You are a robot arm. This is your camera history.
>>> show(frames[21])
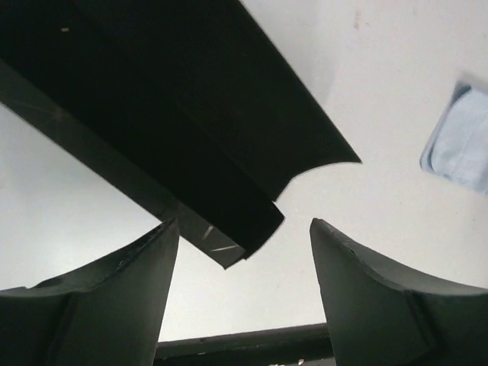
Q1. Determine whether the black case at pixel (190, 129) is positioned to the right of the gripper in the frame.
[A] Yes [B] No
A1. B

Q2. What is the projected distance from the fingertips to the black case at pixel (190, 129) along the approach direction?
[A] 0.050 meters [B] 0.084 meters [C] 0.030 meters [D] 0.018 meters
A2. A

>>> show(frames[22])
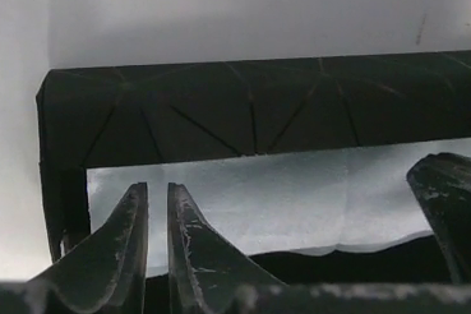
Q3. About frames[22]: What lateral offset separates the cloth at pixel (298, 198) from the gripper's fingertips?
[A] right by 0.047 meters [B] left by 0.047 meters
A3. A

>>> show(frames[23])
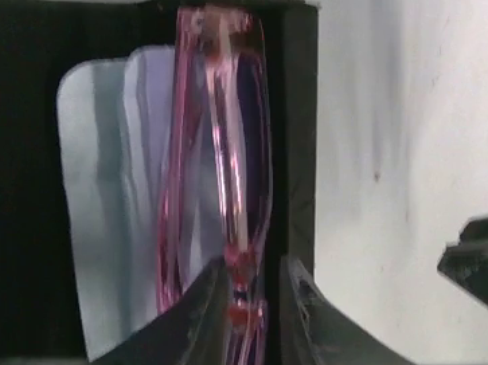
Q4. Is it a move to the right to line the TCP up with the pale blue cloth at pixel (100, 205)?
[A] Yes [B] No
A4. B

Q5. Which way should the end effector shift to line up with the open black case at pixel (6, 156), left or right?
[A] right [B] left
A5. B

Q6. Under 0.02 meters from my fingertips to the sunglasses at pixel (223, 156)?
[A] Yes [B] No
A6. B

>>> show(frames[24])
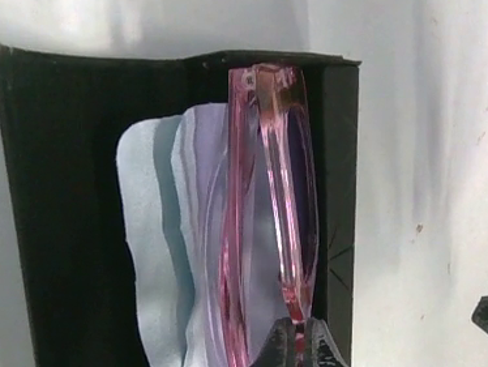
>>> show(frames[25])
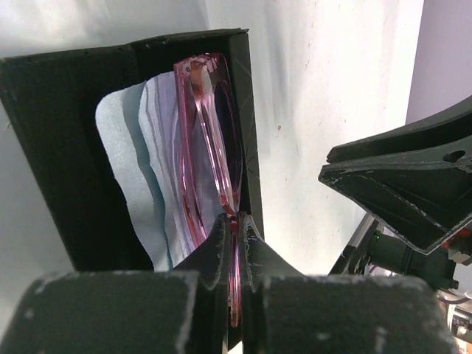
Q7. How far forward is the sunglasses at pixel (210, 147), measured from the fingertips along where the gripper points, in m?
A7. 0.009 meters

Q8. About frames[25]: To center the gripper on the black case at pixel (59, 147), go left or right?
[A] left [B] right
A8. A

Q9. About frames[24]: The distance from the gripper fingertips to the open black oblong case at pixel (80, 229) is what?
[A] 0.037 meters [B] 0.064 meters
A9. B

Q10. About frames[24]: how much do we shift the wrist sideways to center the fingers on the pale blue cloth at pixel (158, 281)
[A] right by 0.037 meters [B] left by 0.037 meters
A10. B

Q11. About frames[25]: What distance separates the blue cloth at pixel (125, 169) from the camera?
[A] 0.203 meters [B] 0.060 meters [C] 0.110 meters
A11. C

